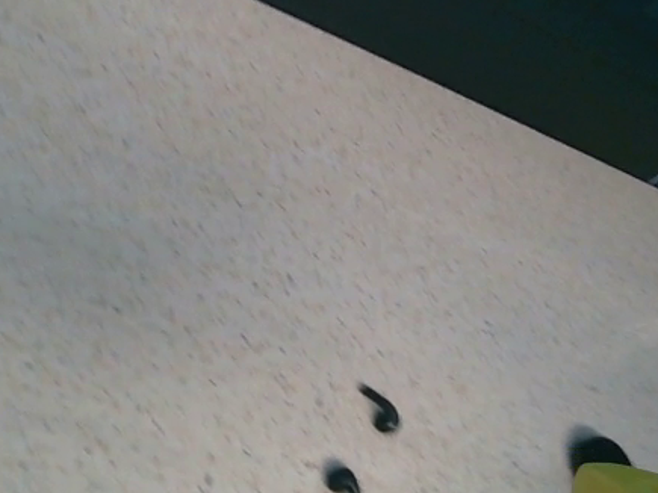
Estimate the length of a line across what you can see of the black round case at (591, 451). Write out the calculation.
Physical size ~ 3.7 cm
Edge pixels: (567, 456), (619, 447)
Apparent size = sqrt((619 - 567)**2 + (456 - 447)**2) = 53 px
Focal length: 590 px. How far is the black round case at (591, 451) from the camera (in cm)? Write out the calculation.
Distance from the camera = focal length * physical size / apparent size = 590 * 3.7 / 53 = 41.2 cm
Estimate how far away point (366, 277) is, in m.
0.423
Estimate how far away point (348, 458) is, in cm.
35.2
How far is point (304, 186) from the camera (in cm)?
43.8
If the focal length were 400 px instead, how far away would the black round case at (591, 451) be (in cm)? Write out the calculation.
Distance from the camera = focal length * physical size / apparent size = 400 * 3.7 / 53 = 27.9 cm
